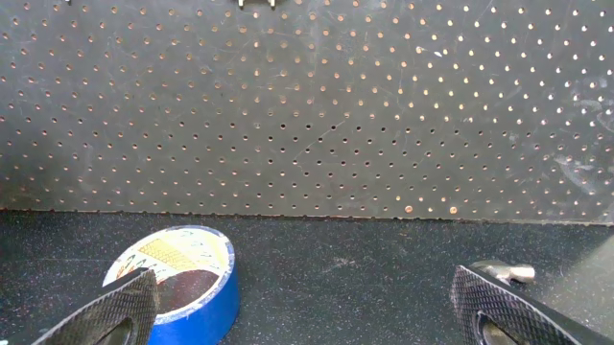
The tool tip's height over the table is 0.149 metres.
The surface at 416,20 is 0.203 metres above the table.
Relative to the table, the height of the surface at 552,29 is 0.198 metres.
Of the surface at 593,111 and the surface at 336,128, the surface at 336,128 is lower.
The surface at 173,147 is 0.078 metres above the table.
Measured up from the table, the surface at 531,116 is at 0.120 metres.
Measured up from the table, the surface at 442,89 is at 0.143 metres.
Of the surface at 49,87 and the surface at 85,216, the surface at 49,87 is higher.
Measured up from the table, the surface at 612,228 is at 0.000 metres.
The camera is 0.226 metres above the table.
